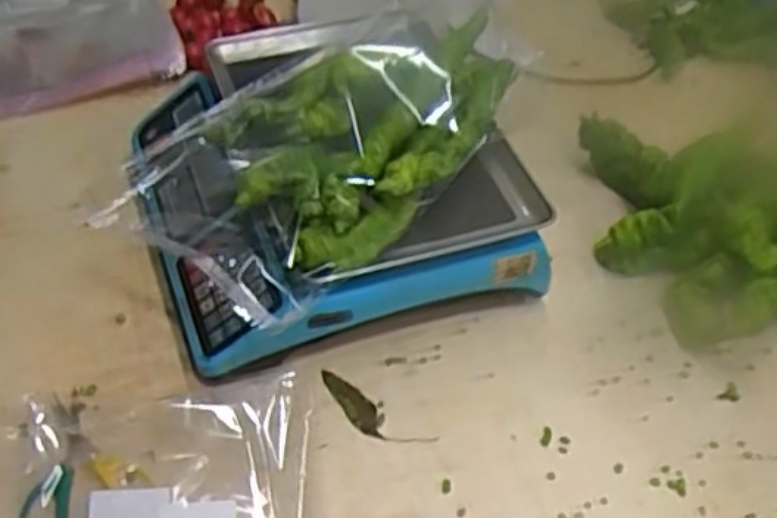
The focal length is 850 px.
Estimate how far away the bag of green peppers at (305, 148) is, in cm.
72.5
